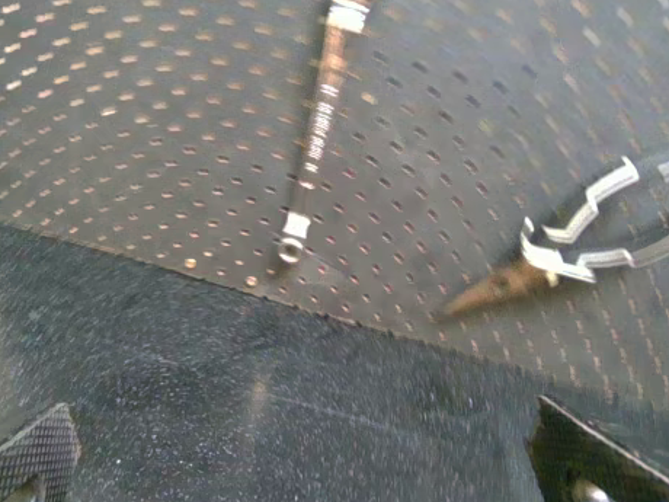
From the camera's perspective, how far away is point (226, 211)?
0.35m

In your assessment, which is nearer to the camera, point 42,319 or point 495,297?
point 42,319

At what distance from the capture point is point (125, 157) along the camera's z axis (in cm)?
34.7

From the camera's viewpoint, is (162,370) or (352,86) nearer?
(162,370)

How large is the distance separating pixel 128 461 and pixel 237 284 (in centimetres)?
17.0

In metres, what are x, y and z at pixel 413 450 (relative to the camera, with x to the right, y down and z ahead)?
(0.047, 0.121, 0.289)

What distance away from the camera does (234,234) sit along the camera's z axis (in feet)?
1.19

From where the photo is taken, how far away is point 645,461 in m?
0.07

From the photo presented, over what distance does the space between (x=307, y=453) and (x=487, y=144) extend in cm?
22.4

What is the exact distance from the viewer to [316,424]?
0.939 feet

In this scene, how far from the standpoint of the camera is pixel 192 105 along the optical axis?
327 millimetres

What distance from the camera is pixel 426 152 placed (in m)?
0.33

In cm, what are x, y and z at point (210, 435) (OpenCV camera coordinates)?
(-7.0, 10.4, 25.9)

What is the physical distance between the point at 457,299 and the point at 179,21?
27.7 cm

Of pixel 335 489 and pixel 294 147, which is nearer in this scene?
pixel 335 489

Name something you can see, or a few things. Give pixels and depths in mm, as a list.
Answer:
- pliers (544, 259): 311 mm

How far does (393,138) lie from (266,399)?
0.624ft

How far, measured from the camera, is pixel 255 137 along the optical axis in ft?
1.09
